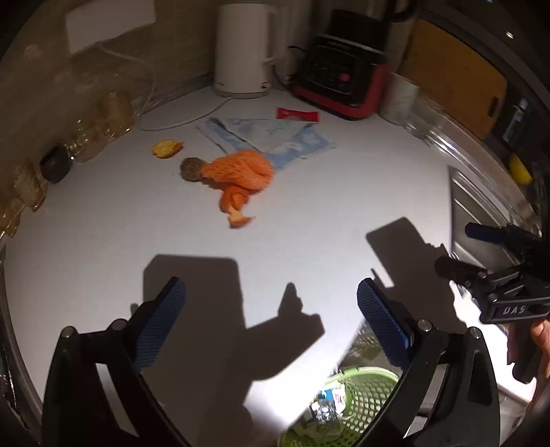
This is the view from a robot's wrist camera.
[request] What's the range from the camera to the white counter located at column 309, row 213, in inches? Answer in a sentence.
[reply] The camera is separated from the white counter located at column 309, row 213 by 10.1 in.
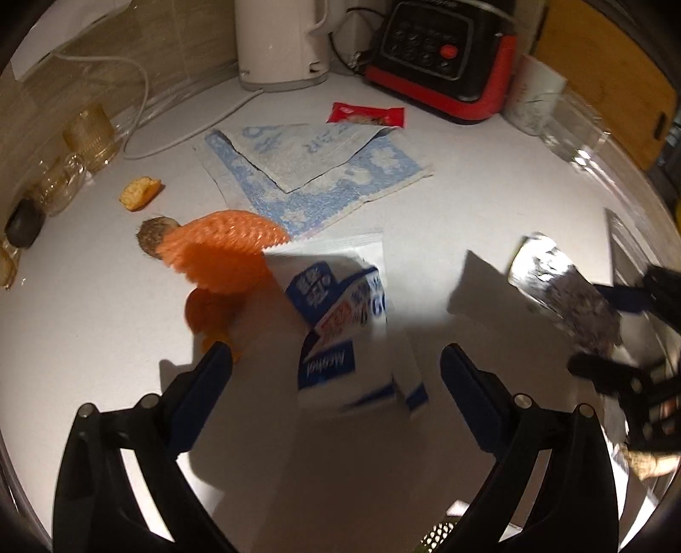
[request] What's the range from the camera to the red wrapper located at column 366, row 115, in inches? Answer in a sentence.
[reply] The camera is separated from the red wrapper located at column 366, row 115 by 10.5 in.
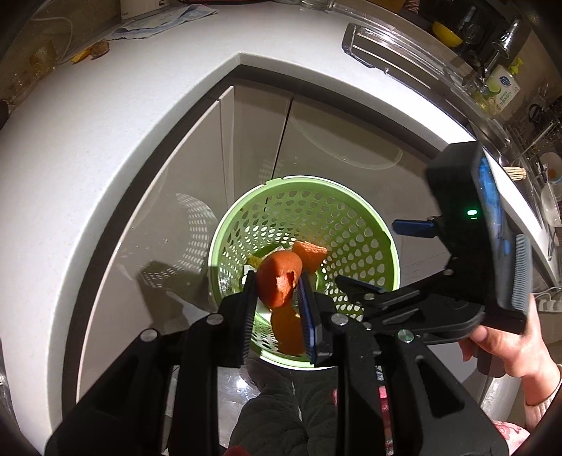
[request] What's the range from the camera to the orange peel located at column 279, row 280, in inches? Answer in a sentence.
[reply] The camera is separated from the orange peel located at column 279, row 280 by 4.2 in.
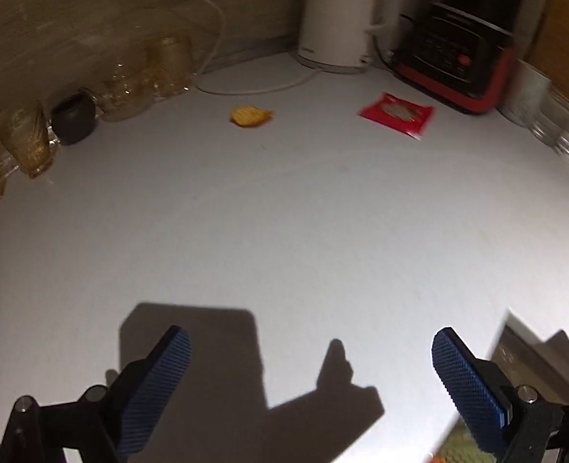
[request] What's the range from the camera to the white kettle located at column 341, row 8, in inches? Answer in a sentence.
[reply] The camera is separated from the white kettle located at column 341, row 8 by 16.0 in.
